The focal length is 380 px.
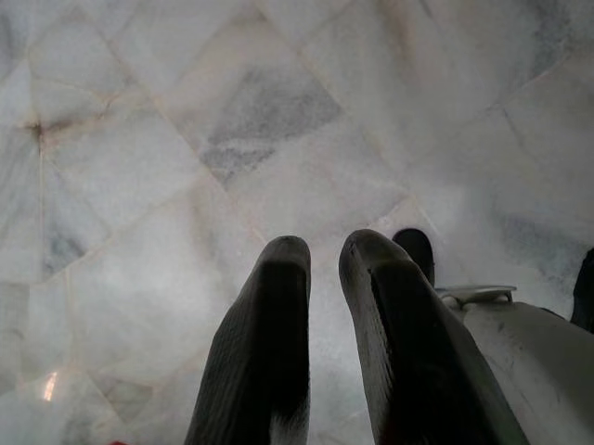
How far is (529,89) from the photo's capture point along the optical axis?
61.7 centimetres

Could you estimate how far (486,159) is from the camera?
0.630 meters

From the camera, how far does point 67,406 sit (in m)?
0.817

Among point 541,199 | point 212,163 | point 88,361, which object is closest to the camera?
point 541,199

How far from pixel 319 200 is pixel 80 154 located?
1.636 feet

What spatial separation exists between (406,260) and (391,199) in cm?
59.9

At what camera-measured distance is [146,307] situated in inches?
30.12

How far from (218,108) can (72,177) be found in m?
0.343

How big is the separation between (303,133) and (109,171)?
0.400 meters

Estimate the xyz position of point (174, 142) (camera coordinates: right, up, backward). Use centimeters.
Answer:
(-23.7, 15.0, -73.2)

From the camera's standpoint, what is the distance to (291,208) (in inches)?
27.37

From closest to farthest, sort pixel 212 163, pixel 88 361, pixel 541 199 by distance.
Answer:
pixel 541 199 < pixel 212 163 < pixel 88 361

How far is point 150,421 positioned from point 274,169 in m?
0.572

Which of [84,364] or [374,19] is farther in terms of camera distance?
[84,364]

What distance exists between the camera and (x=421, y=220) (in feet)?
2.145

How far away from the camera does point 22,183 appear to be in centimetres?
80.7

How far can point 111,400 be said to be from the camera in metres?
0.794

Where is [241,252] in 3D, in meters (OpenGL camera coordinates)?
(-0.106, -0.059, -0.720)

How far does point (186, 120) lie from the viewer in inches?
28.50

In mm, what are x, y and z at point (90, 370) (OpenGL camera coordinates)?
(-435, -314, -800)

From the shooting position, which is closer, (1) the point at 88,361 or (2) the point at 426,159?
(2) the point at 426,159

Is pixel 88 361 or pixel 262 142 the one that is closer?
pixel 262 142

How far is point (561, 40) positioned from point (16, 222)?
3.553ft
